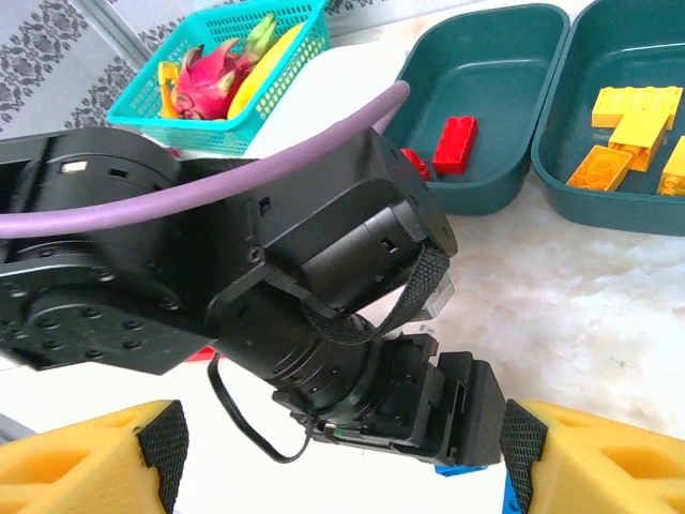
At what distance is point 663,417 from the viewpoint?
279 millimetres

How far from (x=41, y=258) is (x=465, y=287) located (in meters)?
0.34

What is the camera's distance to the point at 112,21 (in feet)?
2.65

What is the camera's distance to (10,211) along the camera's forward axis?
0.13m

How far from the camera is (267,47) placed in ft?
2.10

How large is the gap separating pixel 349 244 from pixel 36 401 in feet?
2.05

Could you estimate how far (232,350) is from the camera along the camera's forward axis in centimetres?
18.5

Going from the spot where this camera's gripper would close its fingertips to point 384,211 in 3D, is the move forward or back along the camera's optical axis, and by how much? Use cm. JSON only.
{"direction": "forward", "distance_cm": 5.3}

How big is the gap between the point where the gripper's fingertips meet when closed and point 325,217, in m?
0.07

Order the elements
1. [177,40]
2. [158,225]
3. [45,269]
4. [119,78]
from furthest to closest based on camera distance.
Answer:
1. [119,78]
2. [177,40]
3. [158,225]
4. [45,269]

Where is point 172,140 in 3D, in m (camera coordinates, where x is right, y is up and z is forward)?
(-0.268, 0.190, 0.661)

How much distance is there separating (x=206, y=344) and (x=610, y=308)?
311 mm

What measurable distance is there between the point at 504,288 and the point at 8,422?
0.67m

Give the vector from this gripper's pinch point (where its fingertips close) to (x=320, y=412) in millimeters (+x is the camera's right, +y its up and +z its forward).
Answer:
(-12, -45, 129)

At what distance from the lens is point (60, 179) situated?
13.5 centimetres

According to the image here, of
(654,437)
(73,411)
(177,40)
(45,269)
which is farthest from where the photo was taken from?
(177,40)

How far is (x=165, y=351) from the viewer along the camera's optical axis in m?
0.15

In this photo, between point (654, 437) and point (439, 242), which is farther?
point (439, 242)

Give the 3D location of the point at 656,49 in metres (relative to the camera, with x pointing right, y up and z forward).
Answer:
(0.310, 0.209, 0.411)

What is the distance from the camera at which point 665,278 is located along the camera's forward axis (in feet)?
1.05

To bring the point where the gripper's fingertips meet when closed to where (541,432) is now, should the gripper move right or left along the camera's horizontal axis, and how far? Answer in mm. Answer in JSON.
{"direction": "right", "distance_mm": 36}

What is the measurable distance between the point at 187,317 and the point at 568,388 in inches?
11.30

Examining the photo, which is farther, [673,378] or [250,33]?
[250,33]

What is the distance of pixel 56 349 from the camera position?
139mm

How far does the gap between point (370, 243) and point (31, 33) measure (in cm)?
87.6

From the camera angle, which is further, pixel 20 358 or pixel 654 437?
pixel 20 358

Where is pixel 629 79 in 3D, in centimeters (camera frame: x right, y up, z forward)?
(28.6, 18.1, 41.5)
